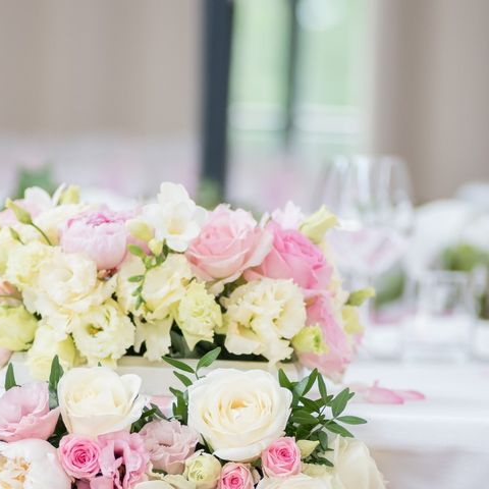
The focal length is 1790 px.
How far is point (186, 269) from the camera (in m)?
1.45
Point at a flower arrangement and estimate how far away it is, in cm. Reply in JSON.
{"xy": [155, 287], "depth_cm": 144.6}
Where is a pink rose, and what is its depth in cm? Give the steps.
Pixel: (227, 246)
Endpoints: (194, 268), (257, 226)
Span in the image = sqrt((257 - 194)^2 + (268 - 226)^2) = 76 px
Actual span ≈ 6.2 cm
Depth = focal length * actual span / span in the image = 1790 * 6.2 / 76 = 146.0 cm
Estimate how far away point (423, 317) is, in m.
2.05
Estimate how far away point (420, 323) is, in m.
2.05
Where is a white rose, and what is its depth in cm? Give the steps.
Pixel: (238, 412)
Endpoints: (187, 409), (288, 415)
Span in the image = sqrt((288 - 187)^2 + (415 - 409)^2) = 101 px
Actual span ≈ 7.7 cm
Depth = focal length * actual span / span in the image = 1790 * 7.7 / 101 = 136.5 cm
